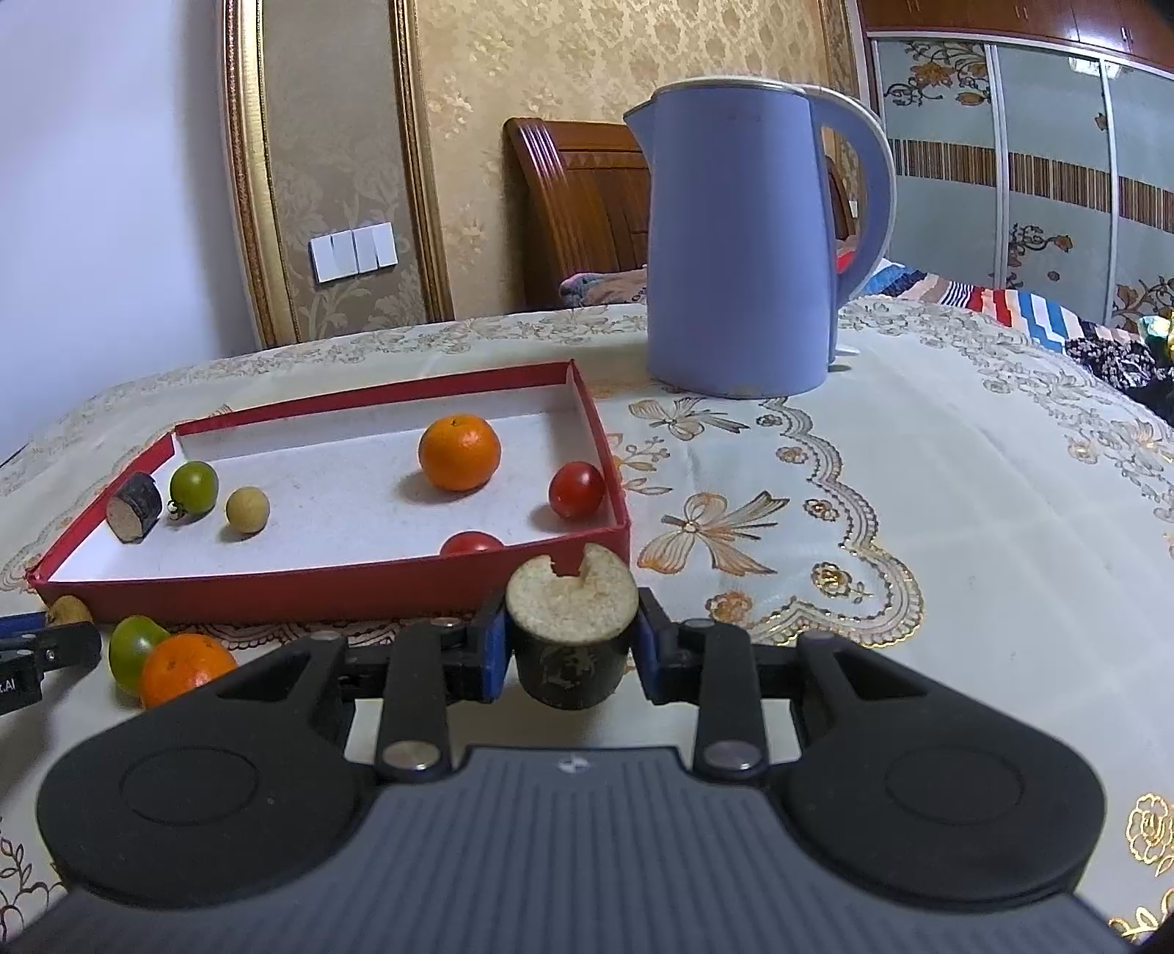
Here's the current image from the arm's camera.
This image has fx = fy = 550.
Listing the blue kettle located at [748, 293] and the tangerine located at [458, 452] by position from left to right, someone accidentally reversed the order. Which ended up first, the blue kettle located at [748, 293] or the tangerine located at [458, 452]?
the blue kettle
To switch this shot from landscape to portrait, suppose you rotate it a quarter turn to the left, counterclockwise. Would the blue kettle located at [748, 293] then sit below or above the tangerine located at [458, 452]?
above
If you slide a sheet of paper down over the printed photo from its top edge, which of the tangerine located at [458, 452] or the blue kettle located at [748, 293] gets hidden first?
the blue kettle
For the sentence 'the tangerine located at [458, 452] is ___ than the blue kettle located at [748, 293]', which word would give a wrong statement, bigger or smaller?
bigger
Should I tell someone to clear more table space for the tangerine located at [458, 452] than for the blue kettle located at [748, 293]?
no
